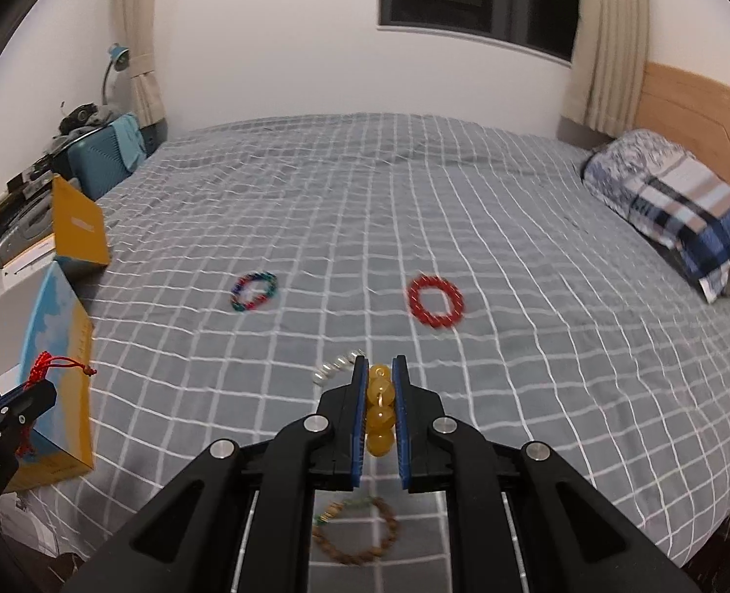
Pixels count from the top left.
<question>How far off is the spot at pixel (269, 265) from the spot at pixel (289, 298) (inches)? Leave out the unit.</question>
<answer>3.4</answer>
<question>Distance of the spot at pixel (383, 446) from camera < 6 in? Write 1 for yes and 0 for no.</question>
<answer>1</answer>
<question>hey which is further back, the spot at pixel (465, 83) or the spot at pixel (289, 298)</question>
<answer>spot at pixel (465, 83)</answer>
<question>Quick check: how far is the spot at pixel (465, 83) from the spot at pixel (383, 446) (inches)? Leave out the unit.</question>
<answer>48.1</answer>
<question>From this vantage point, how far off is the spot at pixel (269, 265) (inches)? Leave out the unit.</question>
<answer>16.2</answer>
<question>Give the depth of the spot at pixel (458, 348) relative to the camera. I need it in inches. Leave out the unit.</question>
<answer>12.0</answer>
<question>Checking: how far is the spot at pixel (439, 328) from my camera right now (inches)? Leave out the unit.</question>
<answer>12.8</answer>
